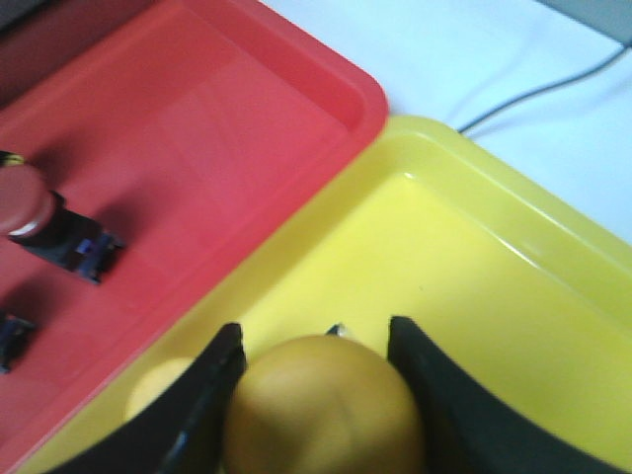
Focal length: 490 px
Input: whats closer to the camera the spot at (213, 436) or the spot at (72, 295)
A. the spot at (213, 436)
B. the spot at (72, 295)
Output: A
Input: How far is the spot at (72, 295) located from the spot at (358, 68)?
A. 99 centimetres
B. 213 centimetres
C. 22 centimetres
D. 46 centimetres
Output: C
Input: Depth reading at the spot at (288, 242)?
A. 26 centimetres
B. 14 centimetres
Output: A
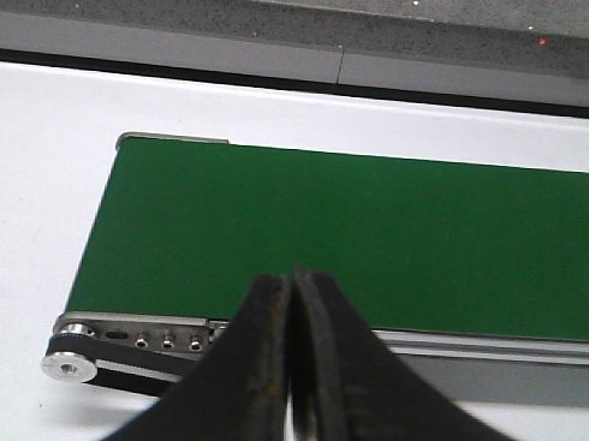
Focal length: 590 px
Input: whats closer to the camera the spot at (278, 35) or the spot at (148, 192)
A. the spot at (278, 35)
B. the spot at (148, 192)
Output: B
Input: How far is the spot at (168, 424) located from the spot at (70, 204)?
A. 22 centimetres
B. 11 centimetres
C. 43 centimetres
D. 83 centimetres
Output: C
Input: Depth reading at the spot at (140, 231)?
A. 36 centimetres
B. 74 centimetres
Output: A
